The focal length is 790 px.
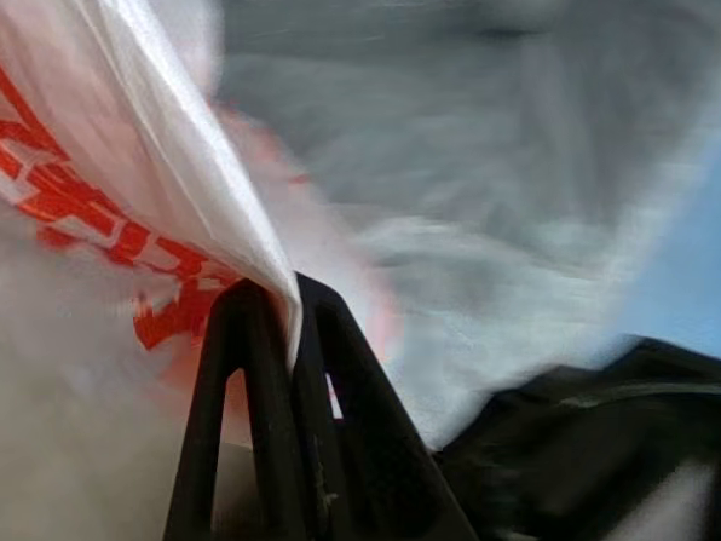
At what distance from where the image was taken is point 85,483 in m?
0.48

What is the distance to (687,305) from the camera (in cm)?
109.0

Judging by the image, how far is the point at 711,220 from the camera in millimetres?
1071

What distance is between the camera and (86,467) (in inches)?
18.96

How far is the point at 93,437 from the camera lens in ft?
1.58

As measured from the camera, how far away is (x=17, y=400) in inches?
17.04
